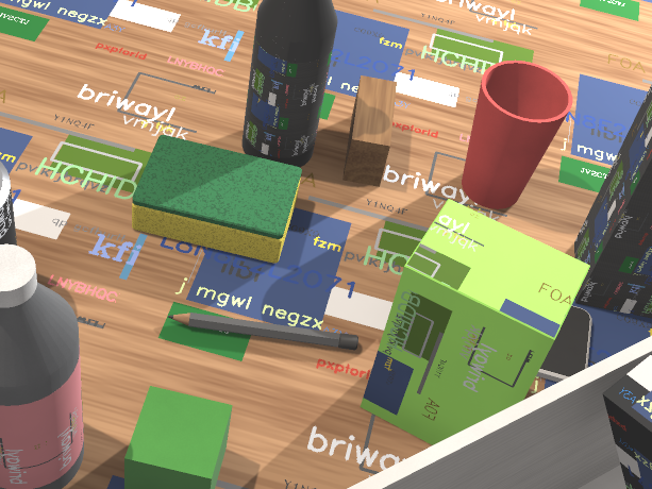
The camera is separated from the sponge located at (216,198) by 0.768 meters.
The camera is separated from the box located at (468,324) by 0.605 meters.
The camera is separated from the spot at (440,346) by 0.629 meters.
The camera is separated from the spot at (429,235) by 0.617 meters.
The camera is separated from the spot at (419,292) by 0.608 meters.
The camera is separated from the spot at (288,203) by 0.775 meters.
From where the picture was taken, the spot at (169,458) is about 0.608 meters away.
